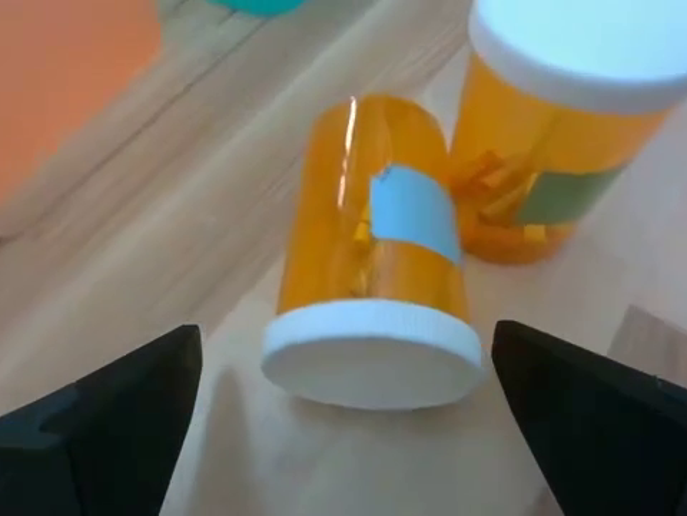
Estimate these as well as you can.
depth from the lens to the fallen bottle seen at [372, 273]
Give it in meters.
0.089 meters.
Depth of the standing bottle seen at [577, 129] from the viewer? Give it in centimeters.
9.0 centimeters.
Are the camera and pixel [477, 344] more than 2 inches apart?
Yes.
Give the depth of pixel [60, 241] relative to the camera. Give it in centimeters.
14.5 centimeters.
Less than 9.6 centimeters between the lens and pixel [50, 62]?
No.
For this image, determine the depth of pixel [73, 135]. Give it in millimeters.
168 millimeters.
